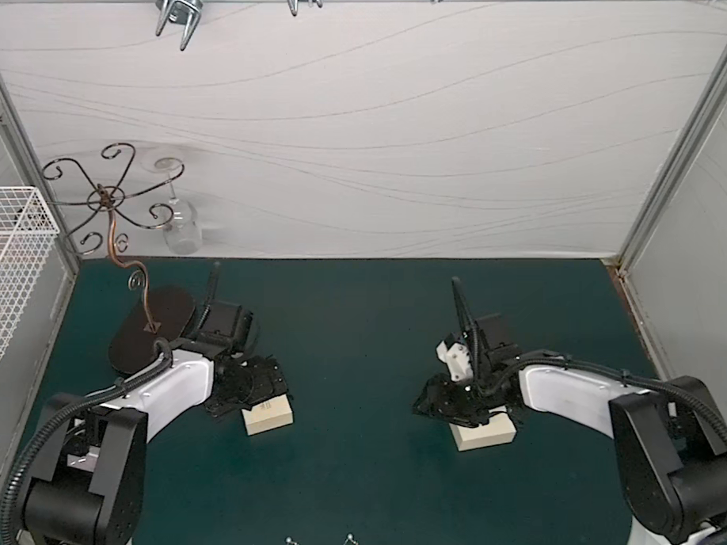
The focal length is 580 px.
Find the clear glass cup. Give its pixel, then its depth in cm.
(184, 234), 101.5 cm
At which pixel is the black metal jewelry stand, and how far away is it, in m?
(108, 197), 0.884 m
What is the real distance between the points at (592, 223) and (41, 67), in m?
1.078
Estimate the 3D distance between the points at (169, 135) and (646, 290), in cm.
101.7
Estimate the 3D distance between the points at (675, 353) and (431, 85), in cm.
71.2
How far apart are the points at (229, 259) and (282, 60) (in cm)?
46.6
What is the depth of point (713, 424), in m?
0.537
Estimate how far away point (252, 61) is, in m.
0.924
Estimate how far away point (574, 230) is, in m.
1.210
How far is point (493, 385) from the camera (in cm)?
75.8
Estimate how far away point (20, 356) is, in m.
1.047
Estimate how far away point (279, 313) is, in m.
0.698
